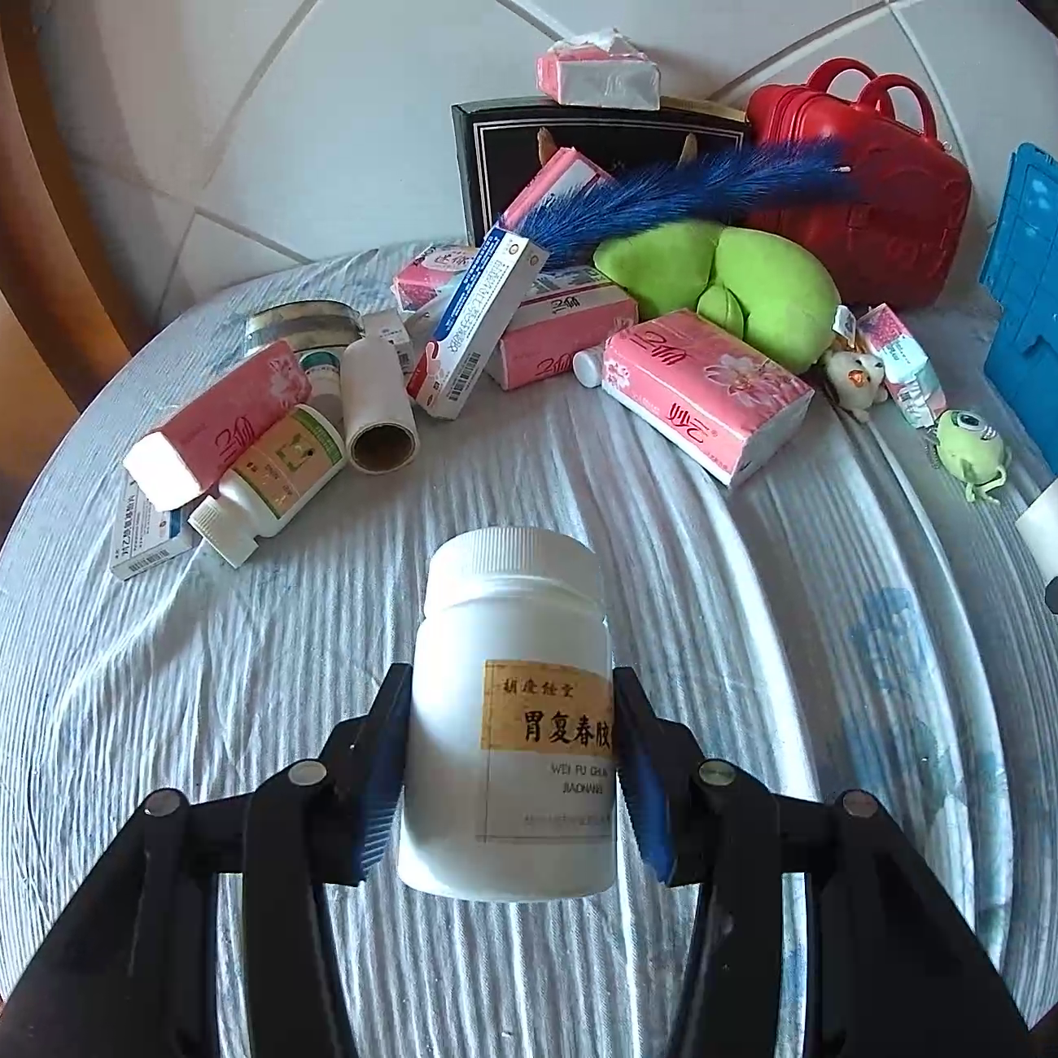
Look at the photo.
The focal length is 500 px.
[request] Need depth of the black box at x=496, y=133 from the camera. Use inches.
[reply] 12.3
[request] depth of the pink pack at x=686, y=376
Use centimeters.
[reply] 27.1
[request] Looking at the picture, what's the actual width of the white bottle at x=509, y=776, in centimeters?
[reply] 4.0
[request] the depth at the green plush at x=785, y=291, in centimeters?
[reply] 29.0
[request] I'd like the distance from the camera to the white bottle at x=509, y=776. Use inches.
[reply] 3.3
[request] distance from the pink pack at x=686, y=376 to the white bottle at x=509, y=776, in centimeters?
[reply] 26.0
